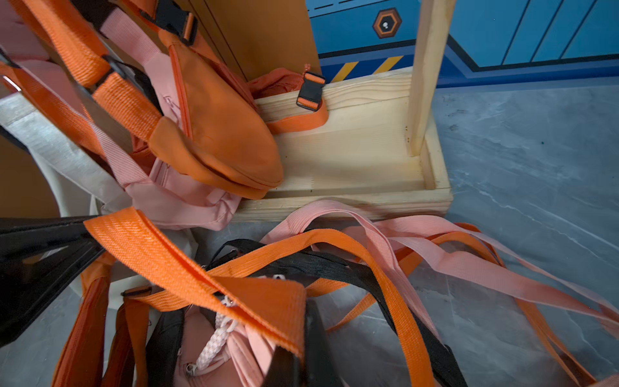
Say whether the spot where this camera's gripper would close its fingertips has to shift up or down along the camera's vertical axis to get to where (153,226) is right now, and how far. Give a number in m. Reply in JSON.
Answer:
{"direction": "up", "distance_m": 0.033}

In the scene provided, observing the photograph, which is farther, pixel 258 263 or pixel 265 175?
pixel 265 175

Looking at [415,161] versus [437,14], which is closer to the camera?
[437,14]

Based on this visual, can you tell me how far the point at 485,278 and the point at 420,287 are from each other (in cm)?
7.0

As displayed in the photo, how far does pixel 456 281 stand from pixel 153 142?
33.9 cm

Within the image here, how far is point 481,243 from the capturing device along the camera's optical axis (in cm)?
24.4

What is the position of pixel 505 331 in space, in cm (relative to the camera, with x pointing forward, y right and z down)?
(22.2, 20.8, 13.7)

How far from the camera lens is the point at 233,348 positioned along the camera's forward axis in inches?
8.99

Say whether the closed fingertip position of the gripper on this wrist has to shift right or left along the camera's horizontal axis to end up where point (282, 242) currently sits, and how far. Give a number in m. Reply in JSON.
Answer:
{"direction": "left", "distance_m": 0.026}

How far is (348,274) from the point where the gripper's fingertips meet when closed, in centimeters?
17.1

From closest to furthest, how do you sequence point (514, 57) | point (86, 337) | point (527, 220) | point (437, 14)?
1. point (437, 14)
2. point (86, 337)
3. point (527, 220)
4. point (514, 57)

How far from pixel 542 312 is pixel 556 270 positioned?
0.047 m

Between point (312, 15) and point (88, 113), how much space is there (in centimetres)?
37.4

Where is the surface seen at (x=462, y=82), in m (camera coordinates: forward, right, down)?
(0.415, 0.308, -0.190)

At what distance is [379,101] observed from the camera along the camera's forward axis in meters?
0.413

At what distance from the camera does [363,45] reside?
1.363 feet

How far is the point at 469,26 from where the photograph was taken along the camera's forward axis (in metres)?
0.348

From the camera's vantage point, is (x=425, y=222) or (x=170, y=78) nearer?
(x=425, y=222)

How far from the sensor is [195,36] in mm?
316

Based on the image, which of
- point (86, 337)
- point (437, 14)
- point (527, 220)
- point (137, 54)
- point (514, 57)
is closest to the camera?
point (437, 14)

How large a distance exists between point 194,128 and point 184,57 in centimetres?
9.3

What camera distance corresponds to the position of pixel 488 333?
0.739 feet

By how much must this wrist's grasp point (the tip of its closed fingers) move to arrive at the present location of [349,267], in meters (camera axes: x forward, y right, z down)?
(0.160, 0.054, 0.036)

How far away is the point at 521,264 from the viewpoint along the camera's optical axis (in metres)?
0.244

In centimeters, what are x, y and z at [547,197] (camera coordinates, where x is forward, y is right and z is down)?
(26.9, 30.5, 1.1)

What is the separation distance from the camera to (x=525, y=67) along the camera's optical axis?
36.9cm

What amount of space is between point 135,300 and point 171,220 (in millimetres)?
119
